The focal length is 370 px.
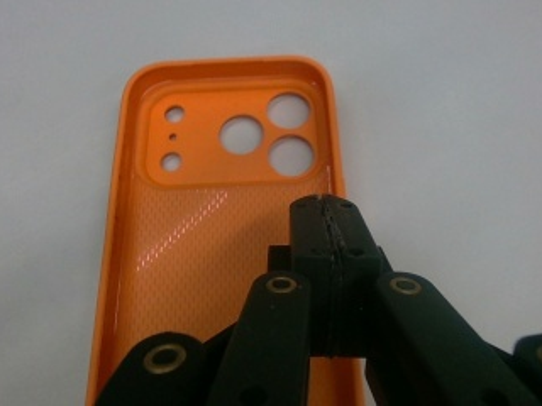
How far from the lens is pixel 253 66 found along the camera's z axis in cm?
13.8

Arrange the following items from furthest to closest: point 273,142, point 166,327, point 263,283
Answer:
point 273,142 → point 166,327 → point 263,283

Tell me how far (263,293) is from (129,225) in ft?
0.24

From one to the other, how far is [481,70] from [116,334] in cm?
16.8

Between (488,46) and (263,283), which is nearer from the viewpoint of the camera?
(263,283)

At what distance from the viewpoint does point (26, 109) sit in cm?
15.2

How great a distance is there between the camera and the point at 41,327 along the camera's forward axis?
0.12 metres

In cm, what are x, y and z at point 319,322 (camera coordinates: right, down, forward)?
(1.0, 2.5, 7.7)

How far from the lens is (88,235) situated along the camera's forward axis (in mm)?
130

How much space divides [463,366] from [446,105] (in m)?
0.12

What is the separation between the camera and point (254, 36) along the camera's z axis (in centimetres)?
15.9

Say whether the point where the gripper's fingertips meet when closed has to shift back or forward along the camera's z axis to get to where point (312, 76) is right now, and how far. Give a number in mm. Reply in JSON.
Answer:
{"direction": "forward", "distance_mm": 24}

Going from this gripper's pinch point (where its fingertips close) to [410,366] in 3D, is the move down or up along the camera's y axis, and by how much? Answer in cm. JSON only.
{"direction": "down", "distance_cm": 1.8}

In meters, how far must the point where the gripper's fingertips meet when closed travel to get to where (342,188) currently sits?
0.02

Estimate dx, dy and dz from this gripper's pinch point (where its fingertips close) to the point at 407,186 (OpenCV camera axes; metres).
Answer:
(0.034, -0.013, 0.017)

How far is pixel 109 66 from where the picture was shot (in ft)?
0.52

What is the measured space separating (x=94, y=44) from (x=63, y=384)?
0.13 m

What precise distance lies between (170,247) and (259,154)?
0.148 ft

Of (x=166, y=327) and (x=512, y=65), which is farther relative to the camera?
(x=512, y=65)

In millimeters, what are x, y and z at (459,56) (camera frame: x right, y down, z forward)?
(79, -61, 150)

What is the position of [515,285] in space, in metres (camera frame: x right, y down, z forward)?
(0.080, 0.027, 0.116)

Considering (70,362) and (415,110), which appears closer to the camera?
(70,362)

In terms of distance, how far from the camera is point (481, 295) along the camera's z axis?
0.12 meters

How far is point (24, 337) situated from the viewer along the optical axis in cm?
11.9

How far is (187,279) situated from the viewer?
12.0 cm

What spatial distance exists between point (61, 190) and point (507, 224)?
0.16 metres

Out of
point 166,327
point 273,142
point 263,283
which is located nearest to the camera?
point 263,283
